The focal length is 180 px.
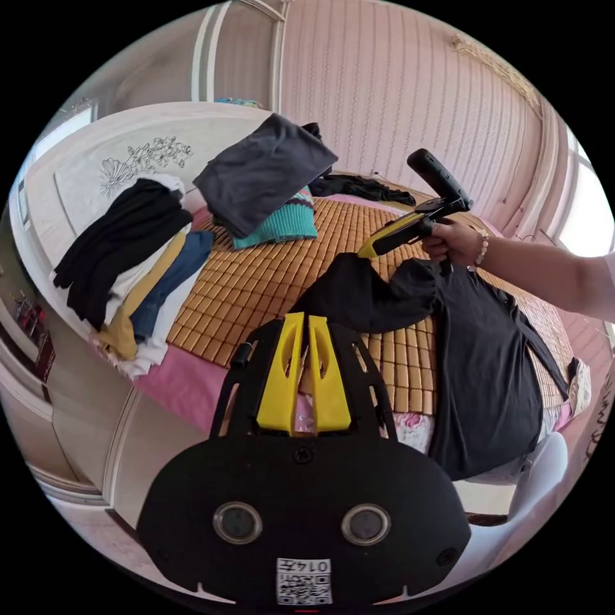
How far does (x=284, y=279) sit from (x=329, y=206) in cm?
52.2

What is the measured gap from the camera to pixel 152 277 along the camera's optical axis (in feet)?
0.855

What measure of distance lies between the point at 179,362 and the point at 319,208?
0.724 metres

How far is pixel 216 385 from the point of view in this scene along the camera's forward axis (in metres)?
0.247

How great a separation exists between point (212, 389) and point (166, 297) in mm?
214

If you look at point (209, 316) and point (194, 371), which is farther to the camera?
point (209, 316)

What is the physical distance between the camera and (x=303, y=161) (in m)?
0.353

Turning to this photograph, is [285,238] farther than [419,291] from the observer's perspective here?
Yes

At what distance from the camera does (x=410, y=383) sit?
257 millimetres

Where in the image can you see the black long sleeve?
[477,359]

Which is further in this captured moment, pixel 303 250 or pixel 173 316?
pixel 303 250

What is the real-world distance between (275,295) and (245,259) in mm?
156

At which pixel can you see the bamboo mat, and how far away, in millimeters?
(256, 282), 380 millimeters

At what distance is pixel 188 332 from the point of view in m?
0.290

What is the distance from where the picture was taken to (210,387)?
244mm

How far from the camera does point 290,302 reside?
34.8 centimetres

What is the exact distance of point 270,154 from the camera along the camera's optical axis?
343 millimetres

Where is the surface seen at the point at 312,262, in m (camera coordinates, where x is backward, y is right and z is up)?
(-0.436, 0.004, 0.124)

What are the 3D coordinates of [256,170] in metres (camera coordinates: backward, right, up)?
(-0.355, -0.135, 0.358)
